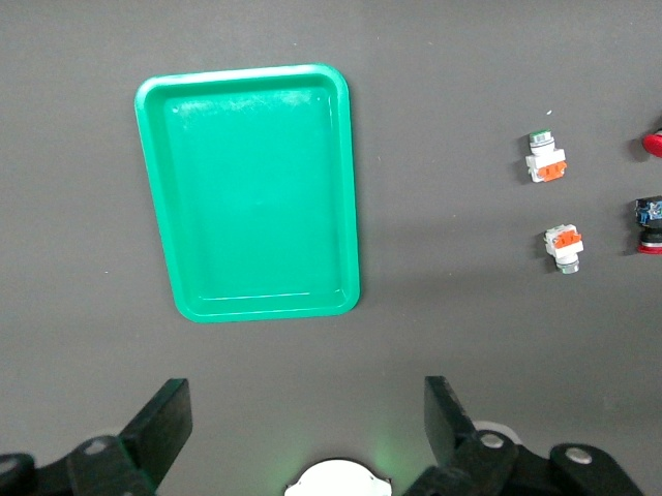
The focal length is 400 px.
(1) In the wrist image, what vertical offset does the green tray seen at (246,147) have from the end effector's pointing axis? A rough figure will do.
Solution: up 17cm
(2) How far does the green tray sit to either side of the jaws? A rough figure will do.
Solution: left 11cm
(3) How far does the hand need to go straight ahead to be even with the green tray? A rough figure will do.
Solution: 38cm
